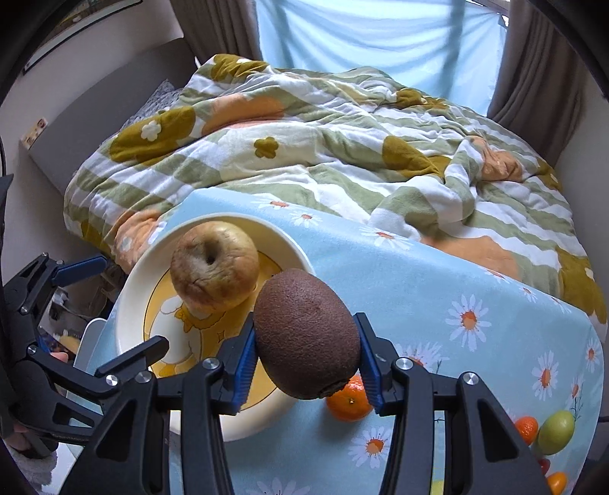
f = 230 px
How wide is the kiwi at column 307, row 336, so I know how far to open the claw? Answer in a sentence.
I'd say 45 mm.
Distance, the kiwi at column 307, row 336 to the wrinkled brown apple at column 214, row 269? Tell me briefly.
Roughly 94 mm.
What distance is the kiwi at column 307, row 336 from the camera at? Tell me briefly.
Approximately 90 mm.
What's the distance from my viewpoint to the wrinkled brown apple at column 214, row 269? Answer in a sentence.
It's 155 mm away.
